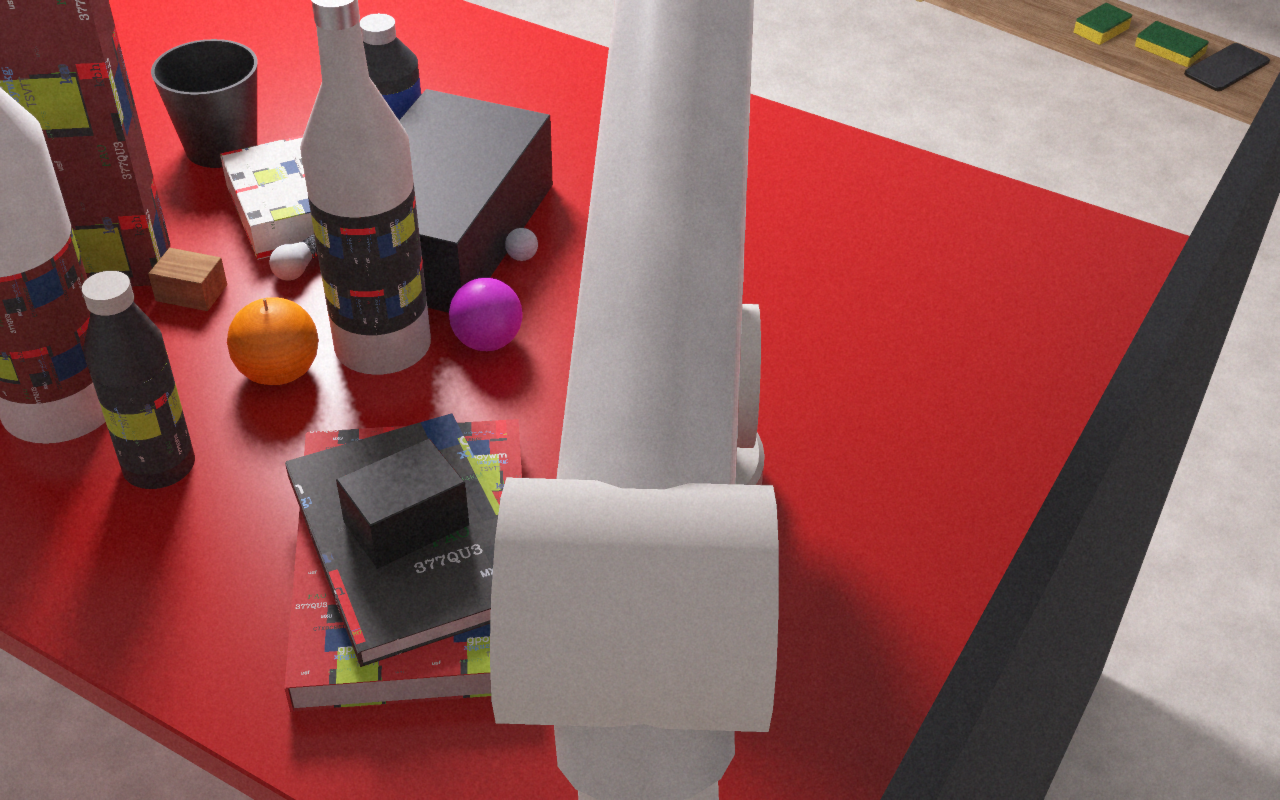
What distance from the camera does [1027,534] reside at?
0.737 meters

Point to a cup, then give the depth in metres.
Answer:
[211, 111], 1.312 metres

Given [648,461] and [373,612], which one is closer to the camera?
[648,461]

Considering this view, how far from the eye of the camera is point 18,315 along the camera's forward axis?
1.028 metres

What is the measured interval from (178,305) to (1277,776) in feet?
4.008

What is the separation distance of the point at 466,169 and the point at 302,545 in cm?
37.6

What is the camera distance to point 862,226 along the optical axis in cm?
131.2

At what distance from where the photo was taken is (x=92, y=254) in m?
1.214

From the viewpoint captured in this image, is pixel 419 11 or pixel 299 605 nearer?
pixel 299 605

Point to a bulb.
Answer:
[293,258]

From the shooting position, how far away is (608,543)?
0.555 m

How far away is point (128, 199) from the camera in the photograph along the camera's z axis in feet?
3.879

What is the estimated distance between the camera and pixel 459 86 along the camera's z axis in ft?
4.813

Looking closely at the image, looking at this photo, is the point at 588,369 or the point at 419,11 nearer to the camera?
the point at 588,369

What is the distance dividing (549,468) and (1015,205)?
1.686ft

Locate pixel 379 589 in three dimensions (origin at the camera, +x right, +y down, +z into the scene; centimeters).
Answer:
(-16.5, 12.0, 96.2)

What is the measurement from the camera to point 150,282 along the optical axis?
48.81 inches

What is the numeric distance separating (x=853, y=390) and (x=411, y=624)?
404 millimetres

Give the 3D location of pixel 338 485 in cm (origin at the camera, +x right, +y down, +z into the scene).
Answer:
(-19.4, 5.5, 97.4)
